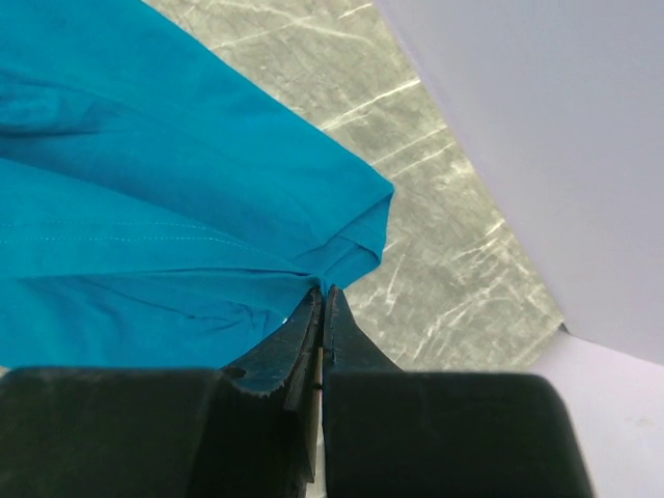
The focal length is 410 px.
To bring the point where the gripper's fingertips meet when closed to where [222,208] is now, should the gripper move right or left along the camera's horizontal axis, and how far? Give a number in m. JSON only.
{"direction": "left", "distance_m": 0.074}

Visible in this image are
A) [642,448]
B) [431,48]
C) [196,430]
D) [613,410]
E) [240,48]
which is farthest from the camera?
[613,410]

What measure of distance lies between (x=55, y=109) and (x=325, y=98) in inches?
6.68

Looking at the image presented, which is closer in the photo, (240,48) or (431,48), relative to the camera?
(240,48)

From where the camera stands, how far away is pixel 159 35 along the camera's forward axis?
24.4 cm

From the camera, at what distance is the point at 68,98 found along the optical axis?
22.8cm

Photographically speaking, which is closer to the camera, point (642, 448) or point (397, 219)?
point (397, 219)

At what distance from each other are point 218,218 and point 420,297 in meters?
0.19

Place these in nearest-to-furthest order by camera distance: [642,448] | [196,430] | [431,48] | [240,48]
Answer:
1. [196,430]
2. [240,48]
3. [431,48]
4. [642,448]

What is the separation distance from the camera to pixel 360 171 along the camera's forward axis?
300 mm

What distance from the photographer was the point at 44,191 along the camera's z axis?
22.4 centimetres

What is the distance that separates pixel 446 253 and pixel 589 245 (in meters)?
0.12

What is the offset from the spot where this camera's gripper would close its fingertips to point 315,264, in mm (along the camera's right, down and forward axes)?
(-13, -5, 164)

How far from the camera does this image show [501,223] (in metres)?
0.40

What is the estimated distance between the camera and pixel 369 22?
12.16 inches

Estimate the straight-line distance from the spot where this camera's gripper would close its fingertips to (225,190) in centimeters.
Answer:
15.4

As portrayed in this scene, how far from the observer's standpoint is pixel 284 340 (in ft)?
0.31

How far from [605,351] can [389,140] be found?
1.148 ft

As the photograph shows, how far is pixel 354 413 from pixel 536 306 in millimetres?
469

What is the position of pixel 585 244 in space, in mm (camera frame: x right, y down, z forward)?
(214, -2, 353)

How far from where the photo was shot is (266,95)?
0.28 m

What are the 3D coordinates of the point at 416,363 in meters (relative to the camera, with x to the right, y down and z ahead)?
(0.071, 0.108, 0.378)

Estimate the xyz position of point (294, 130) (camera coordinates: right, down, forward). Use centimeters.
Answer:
(-3.2, -8.1, 28.4)

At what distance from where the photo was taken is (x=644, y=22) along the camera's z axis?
198mm

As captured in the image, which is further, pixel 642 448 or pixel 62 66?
pixel 642 448

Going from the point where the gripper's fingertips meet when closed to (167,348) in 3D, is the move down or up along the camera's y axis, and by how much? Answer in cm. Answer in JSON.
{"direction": "down", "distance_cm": 5.2}

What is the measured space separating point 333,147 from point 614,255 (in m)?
0.25
